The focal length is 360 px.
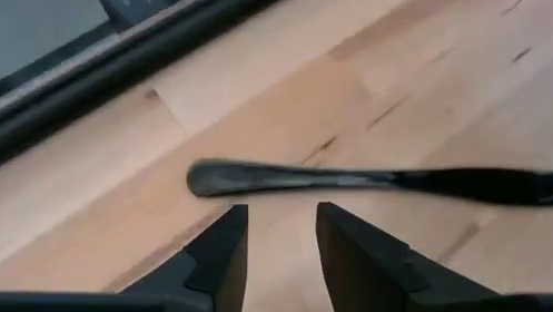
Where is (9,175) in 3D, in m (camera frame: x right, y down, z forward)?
(-0.156, 0.011, 0.198)

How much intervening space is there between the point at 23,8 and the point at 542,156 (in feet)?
5.898

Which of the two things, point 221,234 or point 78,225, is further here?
point 78,225

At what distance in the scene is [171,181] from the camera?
0.197 metres

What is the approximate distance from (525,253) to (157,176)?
0.192 meters

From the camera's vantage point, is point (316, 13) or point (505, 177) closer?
point (505, 177)

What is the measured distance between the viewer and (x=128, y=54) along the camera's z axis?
0.211 m

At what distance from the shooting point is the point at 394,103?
0.217 meters

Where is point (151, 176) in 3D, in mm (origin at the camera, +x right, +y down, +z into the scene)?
(-70, 12, 198)

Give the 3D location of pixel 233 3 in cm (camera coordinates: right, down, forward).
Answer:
(-2.8, -9.8, 23.2)

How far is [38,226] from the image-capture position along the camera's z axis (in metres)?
0.186

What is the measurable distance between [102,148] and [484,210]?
0.692ft

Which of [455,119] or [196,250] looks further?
[455,119]

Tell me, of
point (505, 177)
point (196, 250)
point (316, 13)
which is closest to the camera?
point (196, 250)

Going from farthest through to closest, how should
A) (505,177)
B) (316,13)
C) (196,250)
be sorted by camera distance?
1. (316,13)
2. (505,177)
3. (196,250)

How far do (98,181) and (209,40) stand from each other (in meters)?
0.113

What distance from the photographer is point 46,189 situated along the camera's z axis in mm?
194

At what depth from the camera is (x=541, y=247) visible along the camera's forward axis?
0.601 feet

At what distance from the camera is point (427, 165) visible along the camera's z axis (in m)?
0.201

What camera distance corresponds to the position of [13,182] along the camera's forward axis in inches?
7.72

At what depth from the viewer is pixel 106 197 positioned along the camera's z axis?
192mm

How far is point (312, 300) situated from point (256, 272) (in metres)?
0.030

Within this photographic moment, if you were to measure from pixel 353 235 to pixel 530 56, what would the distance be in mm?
218
